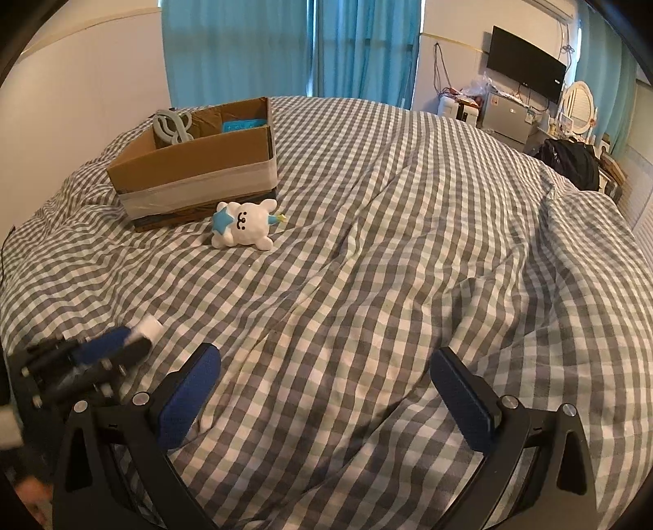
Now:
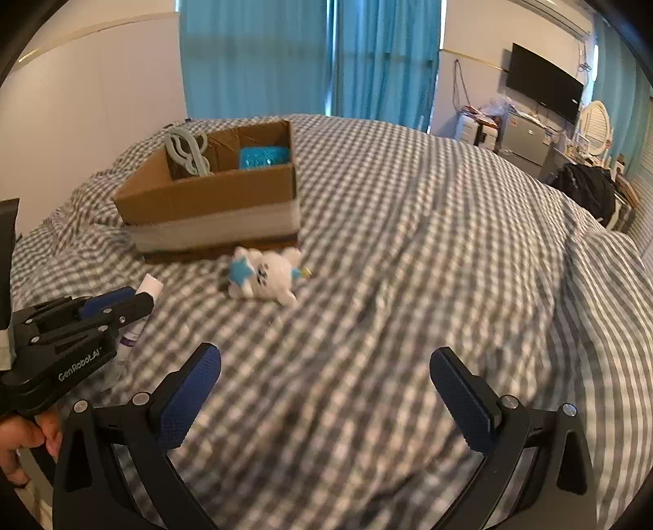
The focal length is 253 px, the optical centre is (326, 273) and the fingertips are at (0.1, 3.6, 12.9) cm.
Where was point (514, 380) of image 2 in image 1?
[490, 305]
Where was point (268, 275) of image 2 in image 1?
[247, 220]
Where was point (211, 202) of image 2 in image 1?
[196, 164]
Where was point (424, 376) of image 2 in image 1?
[396, 302]
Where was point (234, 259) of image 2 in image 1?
[216, 211]
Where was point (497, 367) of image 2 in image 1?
[471, 294]
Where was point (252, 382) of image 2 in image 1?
[232, 317]
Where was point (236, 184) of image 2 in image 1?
[218, 146]
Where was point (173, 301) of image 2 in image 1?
[160, 255]
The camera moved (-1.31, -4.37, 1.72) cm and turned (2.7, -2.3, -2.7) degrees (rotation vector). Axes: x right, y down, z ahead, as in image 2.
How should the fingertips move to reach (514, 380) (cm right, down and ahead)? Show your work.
Same point in image 1: (490, 305)
Lens distortion: too large to triangulate
Depth ≈ 13.8 cm
Right of the camera ≈ 14.3 cm
Down from the camera ≈ 8.1 cm
Offset = (right, down, depth) − fingertips = (14.3, 8.1, 13.8) − (0.1, 3.6, 12.9) = (14.2, 4.5, 0.9) cm
Is that point where the fingertips would close? no
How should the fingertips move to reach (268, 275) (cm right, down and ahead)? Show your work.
Same point in image 1: (247, 220)
Lens distortion: too large to triangulate
Depth ≈ 21.3 cm
Right of the camera = (x − centre x) × depth / focal length = (268 − 326) × 21.3 / 253 = -4.9 cm
Down from the camera = (y − centre y) × depth / focal length = (275 − 273) × 21.3 / 253 = 0.2 cm
Offset = (right, down, depth) − fingertips = (-4.9, 0.2, 21.3) − (0.1, 3.6, 12.9) = (-5.0, -3.4, 8.4) cm
Is that point where the fingertips would close? no
